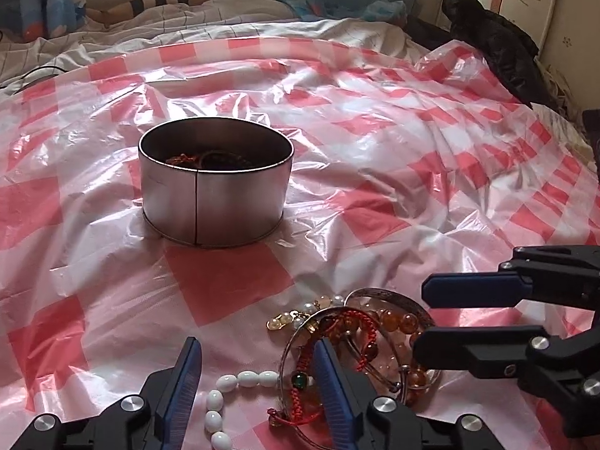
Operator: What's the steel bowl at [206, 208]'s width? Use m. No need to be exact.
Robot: Around 0.09 meters.
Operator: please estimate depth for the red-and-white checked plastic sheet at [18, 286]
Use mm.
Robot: Around 139 millimeters.
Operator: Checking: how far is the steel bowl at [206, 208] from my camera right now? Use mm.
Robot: Around 161 millimeters.
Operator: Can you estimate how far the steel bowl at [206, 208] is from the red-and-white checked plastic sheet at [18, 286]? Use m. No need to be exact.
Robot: Around 0.12 meters.
